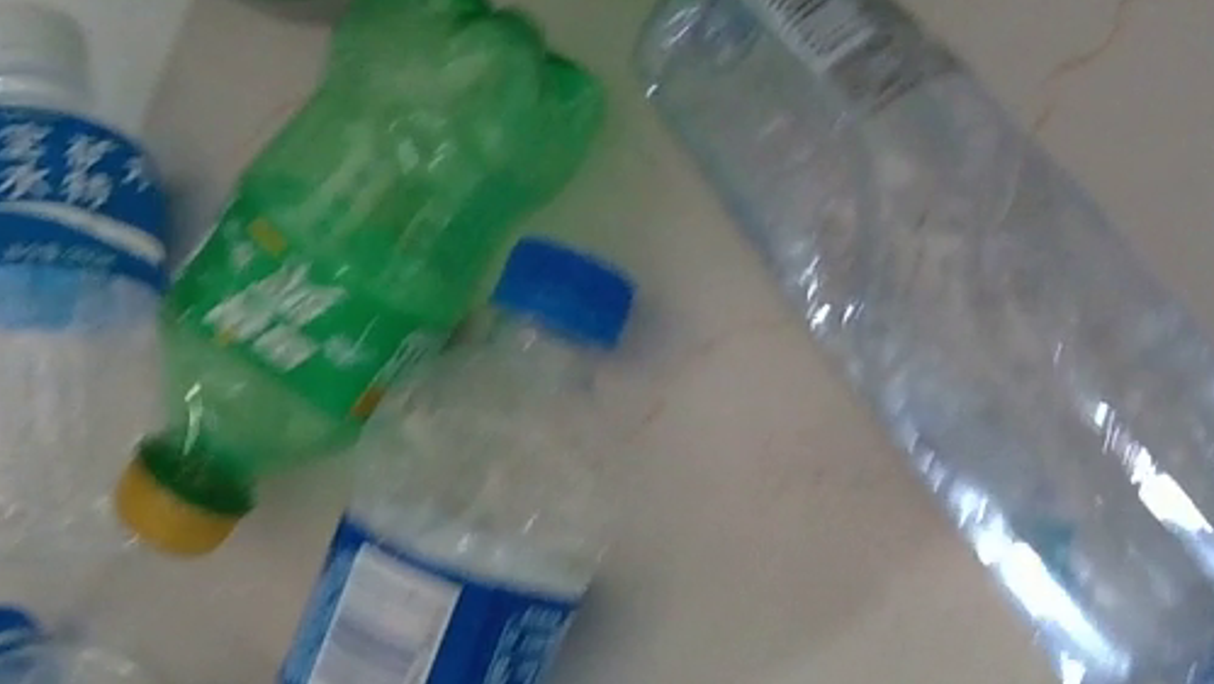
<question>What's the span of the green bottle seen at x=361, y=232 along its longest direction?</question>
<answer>15.8 cm</answer>
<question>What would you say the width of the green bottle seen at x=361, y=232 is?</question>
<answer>5.5 cm</answer>
